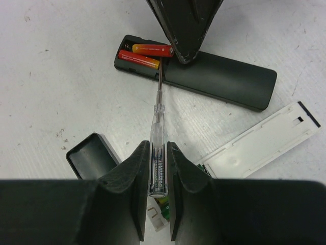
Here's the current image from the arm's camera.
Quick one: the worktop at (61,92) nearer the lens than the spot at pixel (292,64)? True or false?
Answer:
False.
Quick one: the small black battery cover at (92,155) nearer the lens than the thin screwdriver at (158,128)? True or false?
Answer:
False.
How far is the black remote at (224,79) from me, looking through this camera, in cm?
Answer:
17.9cm.
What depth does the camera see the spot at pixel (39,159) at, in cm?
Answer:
20.1cm.
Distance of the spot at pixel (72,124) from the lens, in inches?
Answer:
8.0in.
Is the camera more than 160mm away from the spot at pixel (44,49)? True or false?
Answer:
True.
